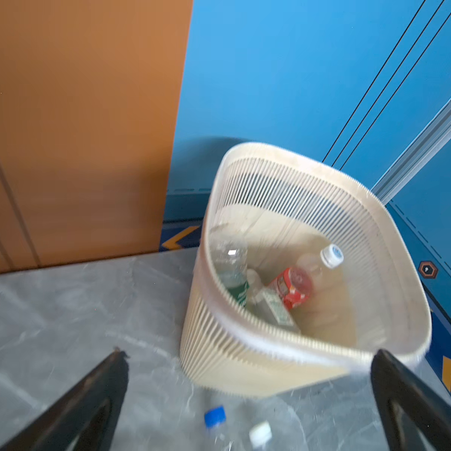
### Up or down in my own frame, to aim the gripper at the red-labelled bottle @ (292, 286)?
Down

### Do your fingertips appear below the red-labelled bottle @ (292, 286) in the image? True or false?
True

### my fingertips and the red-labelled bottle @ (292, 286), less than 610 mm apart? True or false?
True

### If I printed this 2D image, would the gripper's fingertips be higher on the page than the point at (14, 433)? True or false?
True

